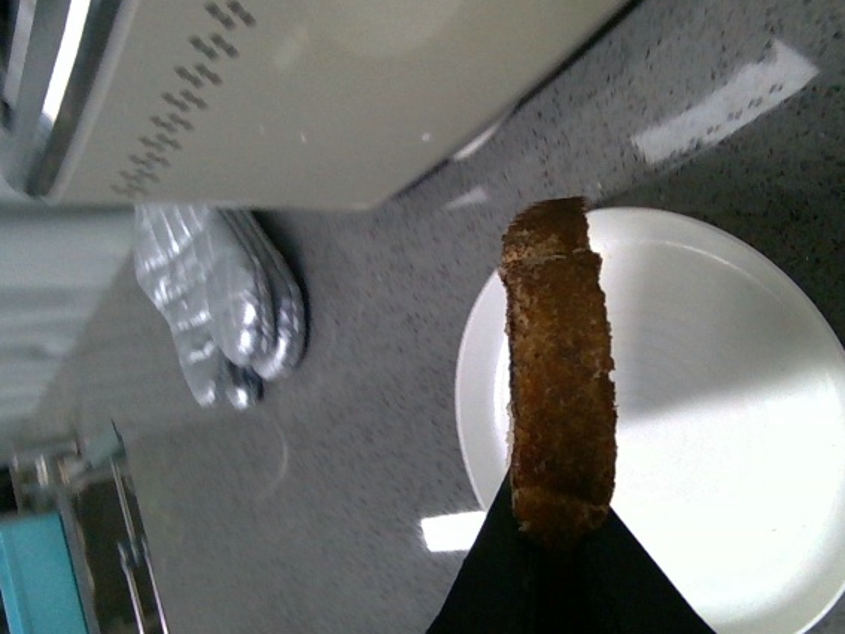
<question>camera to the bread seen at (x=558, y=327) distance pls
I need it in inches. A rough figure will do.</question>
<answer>Maybe 3 in.</answer>
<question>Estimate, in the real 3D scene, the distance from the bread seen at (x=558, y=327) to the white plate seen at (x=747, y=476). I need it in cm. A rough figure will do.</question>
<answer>Around 18 cm.</answer>
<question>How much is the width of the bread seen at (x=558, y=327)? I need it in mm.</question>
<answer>About 14 mm.</answer>
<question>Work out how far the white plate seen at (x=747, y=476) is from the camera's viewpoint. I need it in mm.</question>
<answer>Estimated at 223 mm.</answer>
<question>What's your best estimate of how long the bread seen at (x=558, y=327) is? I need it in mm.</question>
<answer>Roughly 51 mm.</answer>
